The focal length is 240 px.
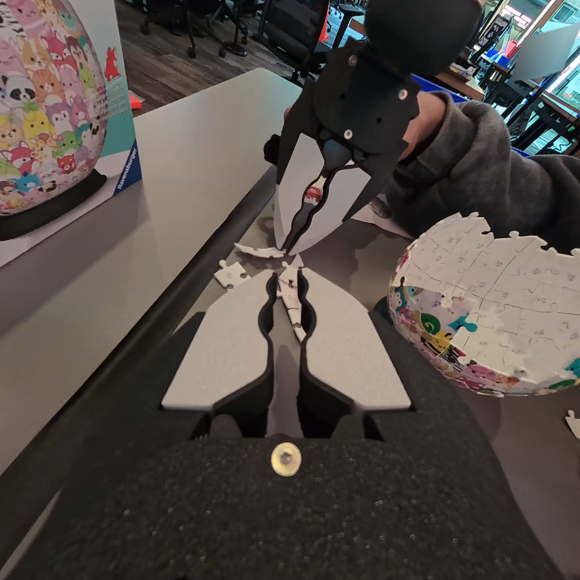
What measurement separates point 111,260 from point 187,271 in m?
0.052

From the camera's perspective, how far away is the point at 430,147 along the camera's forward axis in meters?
0.243

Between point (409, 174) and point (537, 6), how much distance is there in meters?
6.838

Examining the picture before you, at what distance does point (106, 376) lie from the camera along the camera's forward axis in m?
0.140

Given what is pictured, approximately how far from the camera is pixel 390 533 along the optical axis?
4.0 cm

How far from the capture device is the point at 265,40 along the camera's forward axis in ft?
5.758

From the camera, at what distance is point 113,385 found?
0.139 metres

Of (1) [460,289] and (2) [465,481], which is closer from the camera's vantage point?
(2) [465,481]

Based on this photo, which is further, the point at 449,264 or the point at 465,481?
the point at 449,264

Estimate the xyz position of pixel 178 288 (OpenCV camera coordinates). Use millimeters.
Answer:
(-84, -1, 183)

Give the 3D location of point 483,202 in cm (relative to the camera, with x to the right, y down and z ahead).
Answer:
(20.7, -9.4, 26.1)

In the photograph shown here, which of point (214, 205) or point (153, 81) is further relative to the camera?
point (153, 81)

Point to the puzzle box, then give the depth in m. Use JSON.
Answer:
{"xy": [56, 110], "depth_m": 0.141}

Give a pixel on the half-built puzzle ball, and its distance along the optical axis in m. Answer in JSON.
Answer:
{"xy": [486, 314], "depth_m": 0.223}

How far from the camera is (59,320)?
0.483 feet

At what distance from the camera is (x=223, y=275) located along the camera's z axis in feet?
0.651

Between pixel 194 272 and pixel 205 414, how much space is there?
15.1 centimetres

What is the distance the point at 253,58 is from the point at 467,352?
3.434 meters

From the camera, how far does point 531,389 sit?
136 millimetres
